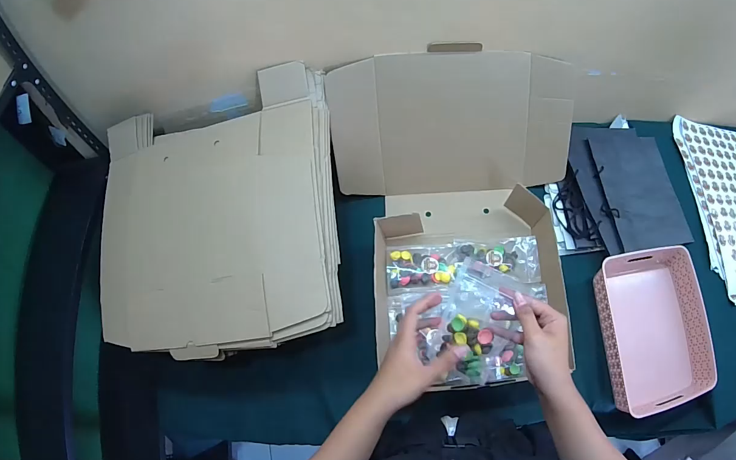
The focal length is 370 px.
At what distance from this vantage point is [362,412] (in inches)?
15.90

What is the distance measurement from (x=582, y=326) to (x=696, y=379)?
301 millimetres

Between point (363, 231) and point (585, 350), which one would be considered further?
point (363, 231)

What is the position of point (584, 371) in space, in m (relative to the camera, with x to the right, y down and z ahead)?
(0.402, 0.281, 0.590)

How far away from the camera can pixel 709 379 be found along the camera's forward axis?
0.458 metres

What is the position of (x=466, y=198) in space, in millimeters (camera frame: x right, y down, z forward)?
(209, -67, 778)

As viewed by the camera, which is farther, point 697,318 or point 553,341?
point 697,318

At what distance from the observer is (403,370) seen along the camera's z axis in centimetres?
40.9

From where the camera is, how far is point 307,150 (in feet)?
2.008

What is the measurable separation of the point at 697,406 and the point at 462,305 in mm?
566

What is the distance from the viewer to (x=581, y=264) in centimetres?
66.5

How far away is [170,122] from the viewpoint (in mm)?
752

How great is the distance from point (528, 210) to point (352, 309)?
0.402 metres

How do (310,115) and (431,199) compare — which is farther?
(431,199)

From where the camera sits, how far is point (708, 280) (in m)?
0.555

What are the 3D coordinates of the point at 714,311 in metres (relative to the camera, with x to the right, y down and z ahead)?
(0.693, 0.184, 0.503)

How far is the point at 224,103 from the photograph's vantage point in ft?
2.382

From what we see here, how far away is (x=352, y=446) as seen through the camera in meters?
0.391

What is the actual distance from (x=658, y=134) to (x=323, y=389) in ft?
3.282

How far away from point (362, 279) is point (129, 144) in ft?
1.918

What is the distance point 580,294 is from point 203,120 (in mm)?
883
